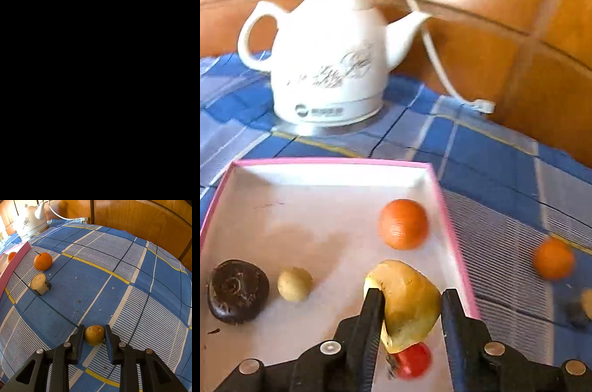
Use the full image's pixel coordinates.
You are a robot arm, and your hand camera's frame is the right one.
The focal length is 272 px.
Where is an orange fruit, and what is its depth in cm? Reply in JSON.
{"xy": [403, 223], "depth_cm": 19.4}
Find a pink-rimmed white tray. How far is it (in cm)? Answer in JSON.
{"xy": [333, 166], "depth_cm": 23.0}
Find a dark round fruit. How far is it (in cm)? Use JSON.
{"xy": [238, 290], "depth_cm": 14.3}
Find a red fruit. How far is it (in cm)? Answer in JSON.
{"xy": [413, 361], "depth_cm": 14.3}
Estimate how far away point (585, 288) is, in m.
0.24
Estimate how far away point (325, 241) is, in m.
0.21
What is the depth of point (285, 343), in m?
0.15
